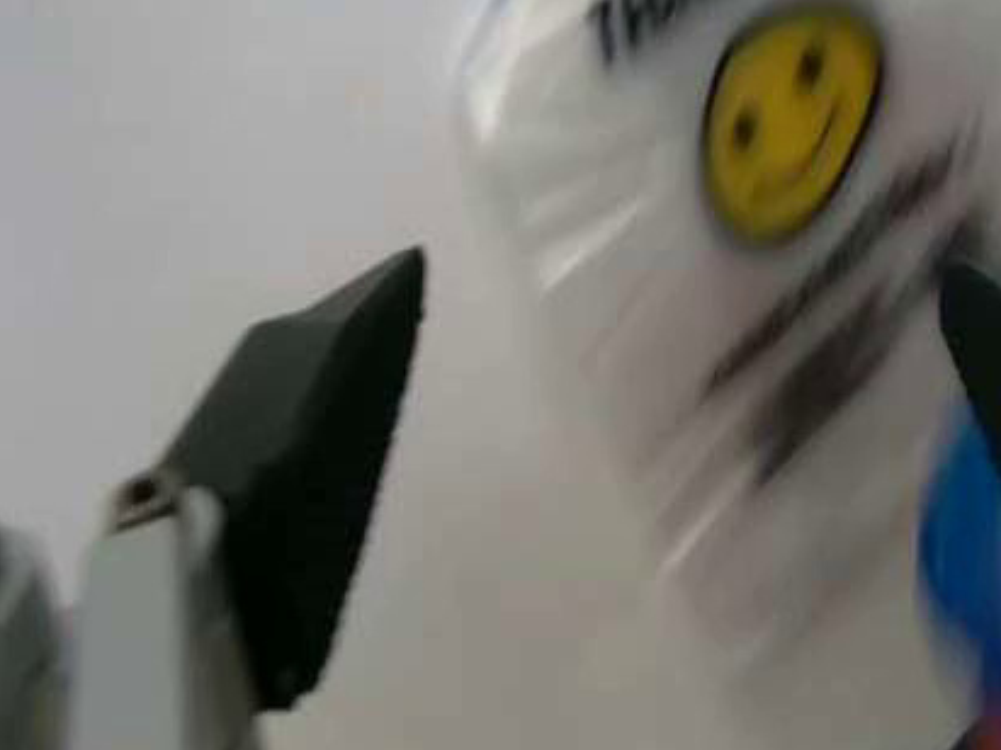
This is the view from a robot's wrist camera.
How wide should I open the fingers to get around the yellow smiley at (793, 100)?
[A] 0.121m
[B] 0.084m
B
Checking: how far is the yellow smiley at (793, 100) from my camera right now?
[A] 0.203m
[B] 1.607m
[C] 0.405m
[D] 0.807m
C
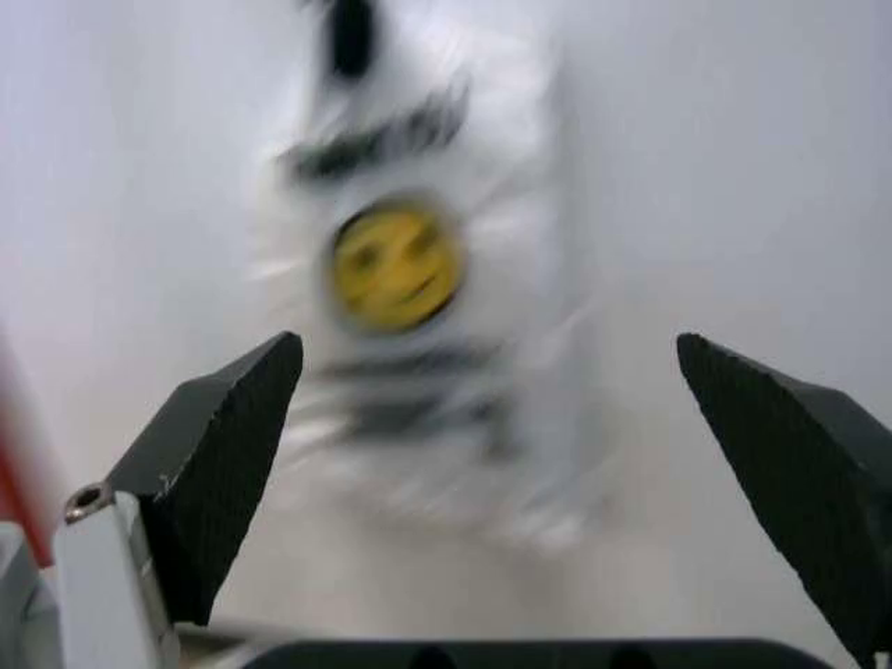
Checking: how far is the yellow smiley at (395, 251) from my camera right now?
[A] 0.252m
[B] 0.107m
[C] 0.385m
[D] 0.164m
C
